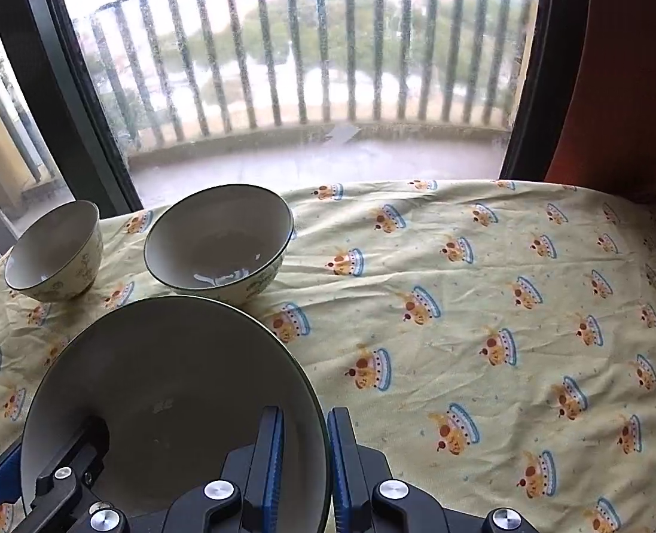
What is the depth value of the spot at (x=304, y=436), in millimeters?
104 millimeters from the camera.

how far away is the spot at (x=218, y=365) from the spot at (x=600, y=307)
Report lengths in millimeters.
Estimated: 388 millimeters.

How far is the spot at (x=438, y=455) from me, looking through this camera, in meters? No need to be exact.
The camera is 0.23 meters from the spot at (x=438, y=455).

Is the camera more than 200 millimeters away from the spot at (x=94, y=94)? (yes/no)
Yes

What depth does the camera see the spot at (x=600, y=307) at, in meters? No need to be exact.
0.32 meters from the camera.

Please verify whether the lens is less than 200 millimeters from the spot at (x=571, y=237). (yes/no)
No

